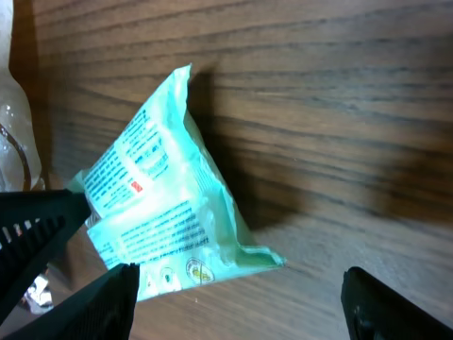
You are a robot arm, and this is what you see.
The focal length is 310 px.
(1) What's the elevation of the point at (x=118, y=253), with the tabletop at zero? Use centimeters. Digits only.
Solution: 2.1
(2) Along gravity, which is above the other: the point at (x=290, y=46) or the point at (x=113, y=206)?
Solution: point at (x=113, y=206)
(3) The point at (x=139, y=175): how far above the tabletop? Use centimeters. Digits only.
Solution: 2.3
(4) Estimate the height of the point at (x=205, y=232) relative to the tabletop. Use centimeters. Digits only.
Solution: 2.7
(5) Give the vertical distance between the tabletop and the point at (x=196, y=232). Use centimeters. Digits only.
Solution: 2.7
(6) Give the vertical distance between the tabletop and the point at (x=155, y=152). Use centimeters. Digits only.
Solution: 2.4
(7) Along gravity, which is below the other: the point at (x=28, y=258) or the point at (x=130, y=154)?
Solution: point at (x=130, y=154)
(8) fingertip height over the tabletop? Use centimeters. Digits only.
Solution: 4.0
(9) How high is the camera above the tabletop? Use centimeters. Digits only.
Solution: 10.8
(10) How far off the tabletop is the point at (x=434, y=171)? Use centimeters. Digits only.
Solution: 0.0
